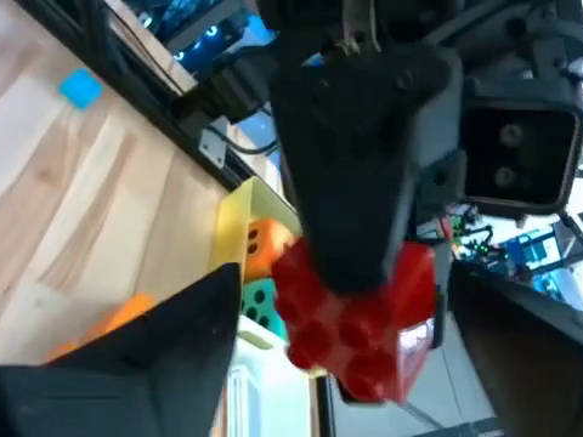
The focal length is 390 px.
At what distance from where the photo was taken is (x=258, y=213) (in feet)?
1.992

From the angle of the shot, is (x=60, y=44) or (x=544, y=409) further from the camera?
(x=60, y=44)

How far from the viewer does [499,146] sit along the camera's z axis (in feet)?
0.499

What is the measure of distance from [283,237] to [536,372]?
49.5 centimetres

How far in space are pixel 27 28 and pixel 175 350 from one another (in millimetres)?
508

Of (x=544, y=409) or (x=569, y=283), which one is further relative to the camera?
(x=569, y=283)

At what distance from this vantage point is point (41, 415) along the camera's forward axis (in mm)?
40

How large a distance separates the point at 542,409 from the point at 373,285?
0.037 metres

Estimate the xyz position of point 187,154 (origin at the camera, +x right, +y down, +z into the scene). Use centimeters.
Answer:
(-15.2, -9.4, 59.5)

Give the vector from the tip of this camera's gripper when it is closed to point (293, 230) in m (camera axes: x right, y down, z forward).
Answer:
(-0.014, 0.001, 0.555)

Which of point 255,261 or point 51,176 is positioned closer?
point 51,176

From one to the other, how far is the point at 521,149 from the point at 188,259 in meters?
0.422

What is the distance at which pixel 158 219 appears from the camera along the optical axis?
486 mm

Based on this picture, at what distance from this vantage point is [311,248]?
0.084 metres

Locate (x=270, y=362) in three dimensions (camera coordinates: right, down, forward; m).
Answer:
(-0.024, 0.168, 0.467)

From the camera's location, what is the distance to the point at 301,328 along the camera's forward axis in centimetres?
8.8

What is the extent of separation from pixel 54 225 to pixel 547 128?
1.267 feet

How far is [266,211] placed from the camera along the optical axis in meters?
0.619

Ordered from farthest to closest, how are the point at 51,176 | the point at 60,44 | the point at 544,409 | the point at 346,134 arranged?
the point at 60,44 → the point at 51,176 → the point at 346,134 → the point at 544,409

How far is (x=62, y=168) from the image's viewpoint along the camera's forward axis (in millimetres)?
402

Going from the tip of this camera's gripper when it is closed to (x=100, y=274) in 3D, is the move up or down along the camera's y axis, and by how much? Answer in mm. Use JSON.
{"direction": "down", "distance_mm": 36}

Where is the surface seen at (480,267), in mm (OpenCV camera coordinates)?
(47, 12, 95)

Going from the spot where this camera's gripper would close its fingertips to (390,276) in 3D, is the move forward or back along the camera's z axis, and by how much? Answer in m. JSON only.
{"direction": "back", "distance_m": 0.029}

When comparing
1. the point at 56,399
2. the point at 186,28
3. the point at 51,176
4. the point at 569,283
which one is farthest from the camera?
the point at 569,283

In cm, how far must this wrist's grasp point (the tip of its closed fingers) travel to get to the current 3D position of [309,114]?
5.1

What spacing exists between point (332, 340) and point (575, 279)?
462.4 centimetres

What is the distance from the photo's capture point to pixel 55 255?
0.359m
